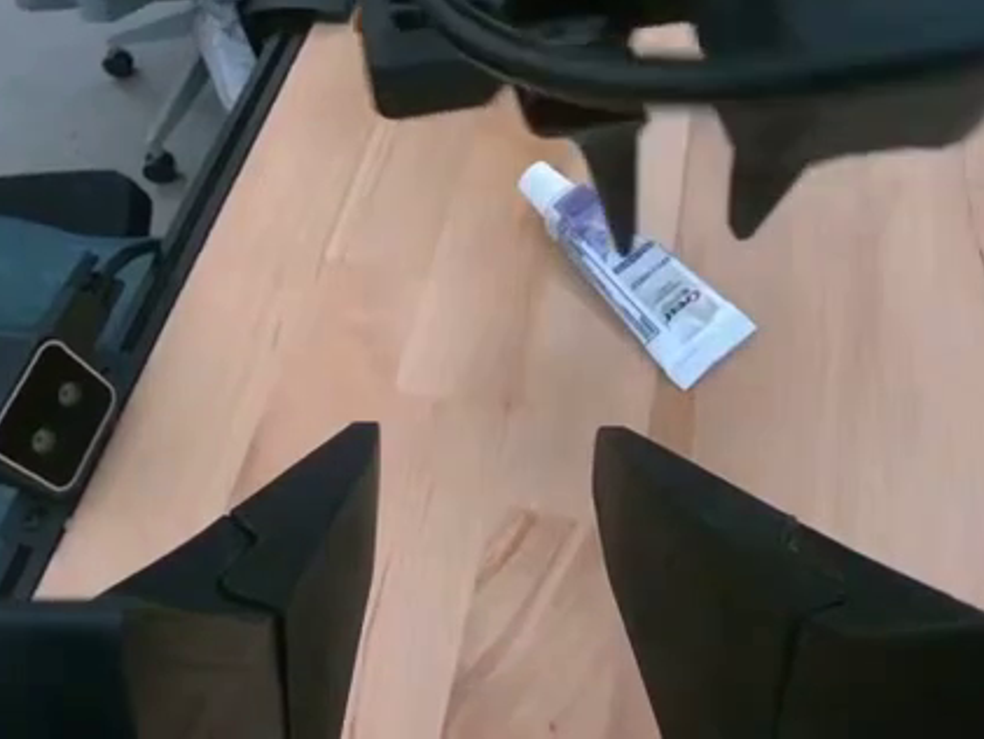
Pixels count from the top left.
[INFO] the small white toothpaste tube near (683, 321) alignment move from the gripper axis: 77 mm to the right and 37 mm down
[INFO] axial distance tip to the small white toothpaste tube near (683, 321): 152 mm
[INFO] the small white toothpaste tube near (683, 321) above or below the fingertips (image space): above
